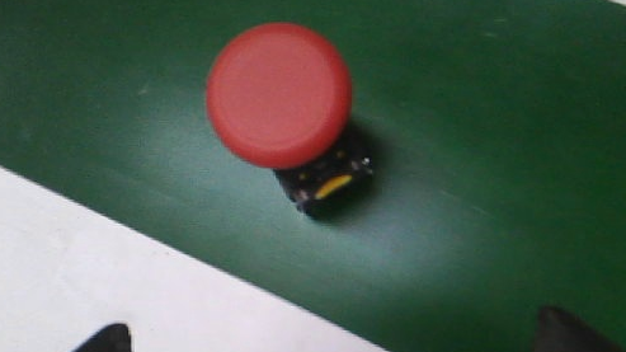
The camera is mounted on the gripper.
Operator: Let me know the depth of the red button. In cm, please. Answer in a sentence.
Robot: The red button is at a depth of 16.4 cm.
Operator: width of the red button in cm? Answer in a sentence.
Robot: The width across the red button works out to 3.8 cm.
